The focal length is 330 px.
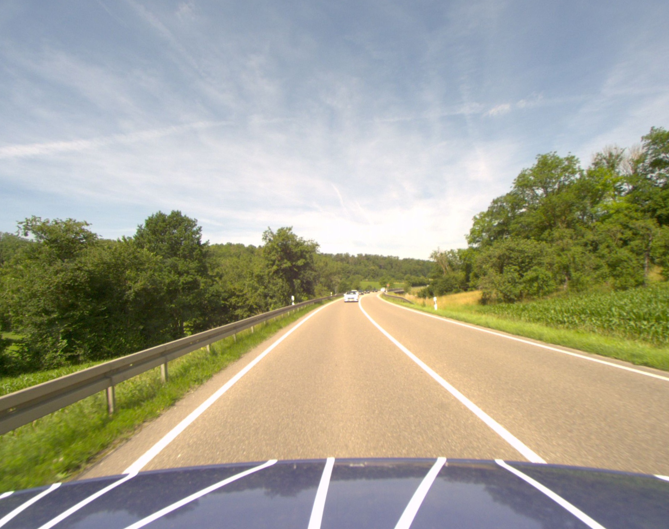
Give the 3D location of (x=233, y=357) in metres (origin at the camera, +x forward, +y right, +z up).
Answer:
(7.87, -2.48, -2.30)

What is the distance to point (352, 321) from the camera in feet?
55.9

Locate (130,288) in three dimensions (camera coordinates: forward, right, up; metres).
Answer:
(23.56, -14.79, -1.81)

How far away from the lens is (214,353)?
26.6 ft

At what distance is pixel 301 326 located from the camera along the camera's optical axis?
15.2m

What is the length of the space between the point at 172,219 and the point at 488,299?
48483 millimetres

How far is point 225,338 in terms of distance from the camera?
8311 mm

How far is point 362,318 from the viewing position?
61.3 ft

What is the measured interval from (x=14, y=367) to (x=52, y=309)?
366cm

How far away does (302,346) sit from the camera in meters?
9.90

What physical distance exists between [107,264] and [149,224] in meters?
32.3

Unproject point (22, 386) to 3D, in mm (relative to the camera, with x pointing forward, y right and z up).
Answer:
(13114, -12969, -5068)

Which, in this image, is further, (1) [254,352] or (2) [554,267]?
(2) [554,267]

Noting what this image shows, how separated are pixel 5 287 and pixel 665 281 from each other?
50.1m

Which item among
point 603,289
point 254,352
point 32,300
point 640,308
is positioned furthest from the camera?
point 603,289

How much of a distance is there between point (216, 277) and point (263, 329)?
1931 inches

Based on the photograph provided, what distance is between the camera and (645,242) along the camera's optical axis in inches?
1142

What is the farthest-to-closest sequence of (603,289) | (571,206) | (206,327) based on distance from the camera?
1. (206,327)
2. (571,206)
3. (603,289)

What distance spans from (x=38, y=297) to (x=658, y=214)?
63.6 meters

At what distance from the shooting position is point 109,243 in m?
22.8

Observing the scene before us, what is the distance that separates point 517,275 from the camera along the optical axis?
32464 mm

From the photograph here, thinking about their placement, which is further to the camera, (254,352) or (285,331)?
(285,331)

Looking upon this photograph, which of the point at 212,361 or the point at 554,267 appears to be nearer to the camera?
the point at 212,361
